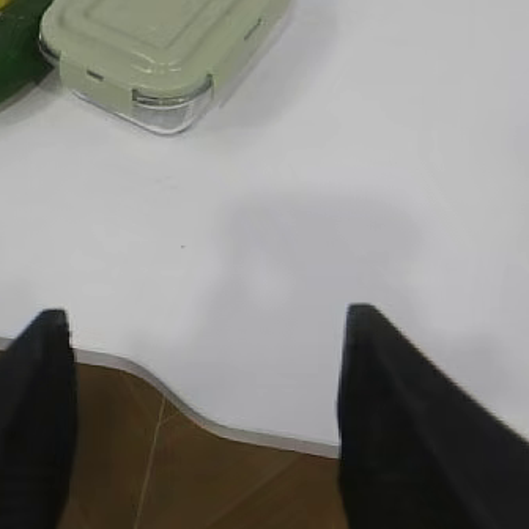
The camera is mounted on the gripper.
Estimate how far the lunch box @ (170, 16) sits to the left or right of the gripper tips.
Left: 1.1cm.
Project the fingertip-to-lunch box @ (170, 16) vector onto the approach axis: how long is it?
31.4cm.
